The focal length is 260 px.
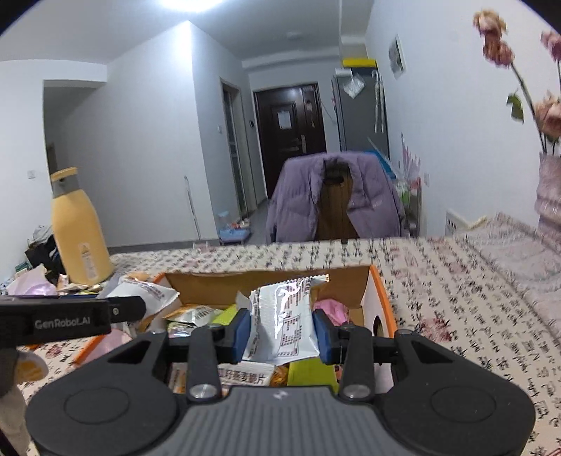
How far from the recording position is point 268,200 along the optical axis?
4750 mm

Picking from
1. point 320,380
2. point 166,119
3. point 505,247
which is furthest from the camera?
point 166,119

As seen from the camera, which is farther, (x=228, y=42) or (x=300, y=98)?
(x=300, y=98)

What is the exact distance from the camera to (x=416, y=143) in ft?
5.49

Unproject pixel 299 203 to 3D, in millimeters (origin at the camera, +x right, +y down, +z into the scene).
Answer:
(80, -218, 1125)

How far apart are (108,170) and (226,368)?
140.72 inches

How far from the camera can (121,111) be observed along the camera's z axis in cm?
241.9

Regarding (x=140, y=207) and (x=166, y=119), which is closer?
(x=166, y=119)

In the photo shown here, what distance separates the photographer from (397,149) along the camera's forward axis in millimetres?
2266

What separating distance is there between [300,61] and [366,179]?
402.8 cm

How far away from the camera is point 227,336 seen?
9.7 centimetres

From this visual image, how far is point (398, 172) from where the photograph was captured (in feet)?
7.52

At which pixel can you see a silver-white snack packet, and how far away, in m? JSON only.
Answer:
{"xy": [284, 323], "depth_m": 0.135}

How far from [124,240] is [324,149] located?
3625 mm

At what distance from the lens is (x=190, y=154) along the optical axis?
256.4 cm

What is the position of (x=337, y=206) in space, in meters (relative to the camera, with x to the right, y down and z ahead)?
(0.248, -0.208, 1.126)

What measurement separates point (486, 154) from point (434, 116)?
638 millimetres

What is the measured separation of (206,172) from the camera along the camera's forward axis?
8.741 feet
